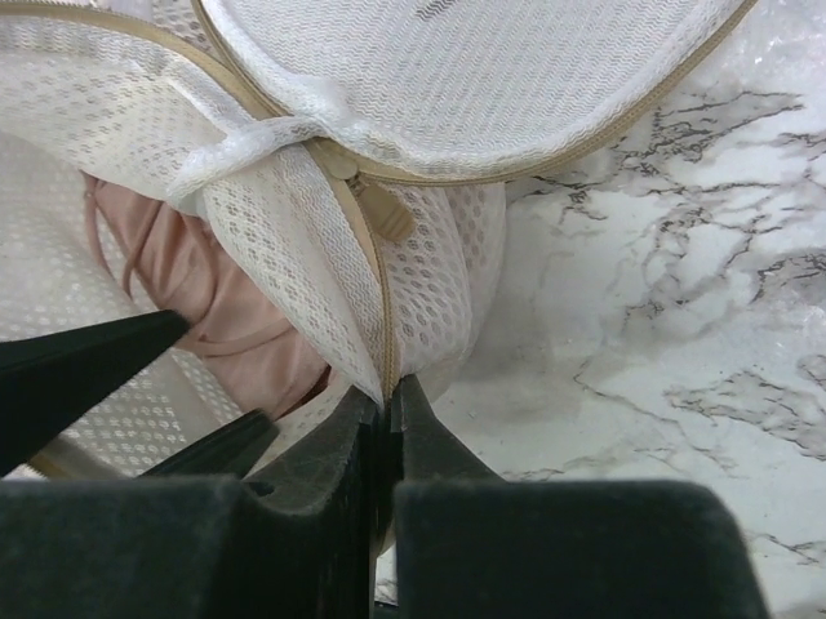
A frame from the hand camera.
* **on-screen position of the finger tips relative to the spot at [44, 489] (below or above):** above
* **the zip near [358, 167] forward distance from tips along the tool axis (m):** 0.039
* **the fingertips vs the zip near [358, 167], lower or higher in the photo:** lower
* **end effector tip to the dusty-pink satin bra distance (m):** 0.063
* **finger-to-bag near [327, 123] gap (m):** 0.068
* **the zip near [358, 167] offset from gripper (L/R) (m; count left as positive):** 0.007
